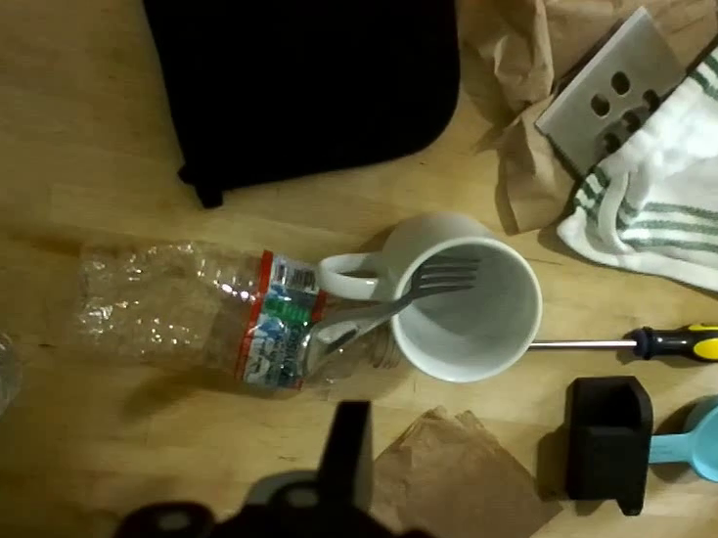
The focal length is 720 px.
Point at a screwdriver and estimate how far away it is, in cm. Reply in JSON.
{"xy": [706, 340], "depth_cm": 50.2}
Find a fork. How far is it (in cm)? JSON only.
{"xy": [445, 275], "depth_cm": 44.0}
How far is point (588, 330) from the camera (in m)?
0.507
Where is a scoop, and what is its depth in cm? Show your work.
Position in the image: (715, 446)
Endpoints: (698, 474), (714, 395)
Span in pixels = √((714 - 698)² + (474 - 395)²) = 81 px
True span ≈ 6.1 cm
Distance from the camera = focal length × true span / span in pixels = 720 × 6.1 / 81 = 54.2 cm
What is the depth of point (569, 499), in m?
0.564
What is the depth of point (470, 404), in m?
0.513
